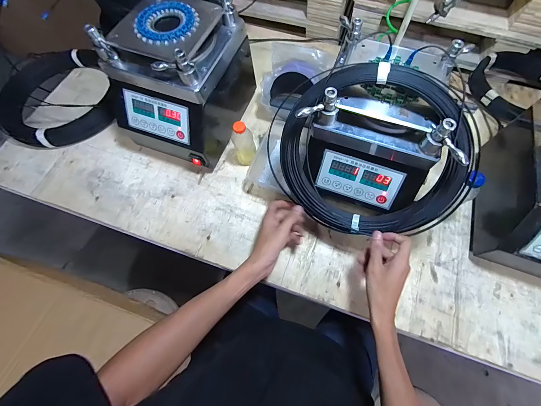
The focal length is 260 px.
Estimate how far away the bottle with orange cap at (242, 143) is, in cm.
62.9
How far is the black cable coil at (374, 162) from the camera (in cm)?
45.2
